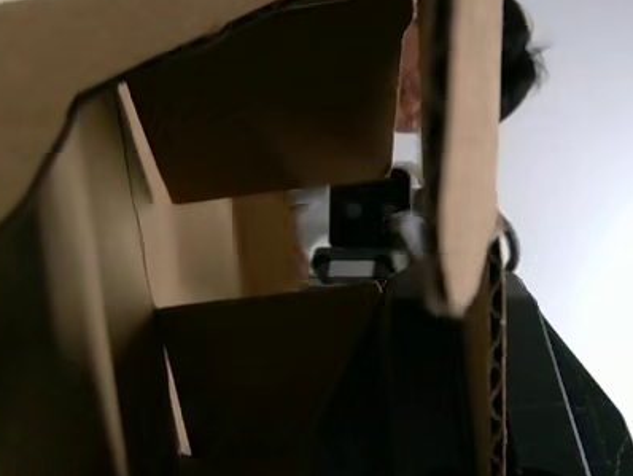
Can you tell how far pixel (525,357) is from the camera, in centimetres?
6.9 cm
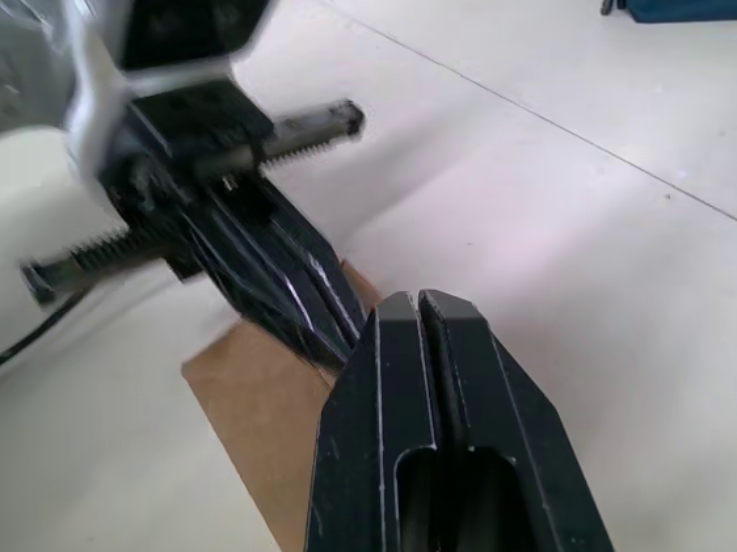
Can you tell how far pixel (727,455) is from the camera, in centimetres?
16.0 cm
